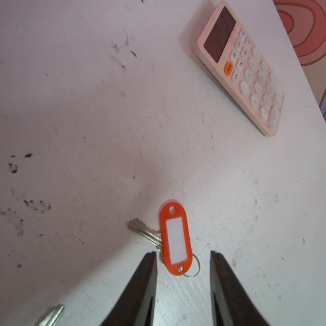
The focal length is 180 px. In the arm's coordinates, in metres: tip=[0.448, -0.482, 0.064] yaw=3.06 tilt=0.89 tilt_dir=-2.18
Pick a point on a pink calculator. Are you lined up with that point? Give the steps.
Pink calculator: pixel (245, 70)
Going straight down, the gripper lands at: (149, 249)
Error right in the image ≈ 0.104 m
Error up in the image ≈ 0.175 m
Image right, in the arm's axes = (cos(yaw), sin(yaw)) = (cos(3.06), sin(3.06)) = (-0.997, 0.082)
Image up, in the arm's axes = (-sin(yaw), cos(yaw)) = (-0.082, -0.997)
Move = error right × image right + error up × image up = 0.104 × (-0.997, 0.082) + 0.175 × (-0.082, -0.997) = (-0.118, -0.166) m
Goal = tip + move = (0.448, -0.482) + (-0.118, -0.166) = (0.330, -0.648) m
Length of the move = √((-0.118)² + (-0.166)²) = 0.204 m
Lined up (within 0.02 m)? 0.204 ≥ 0.02, so no
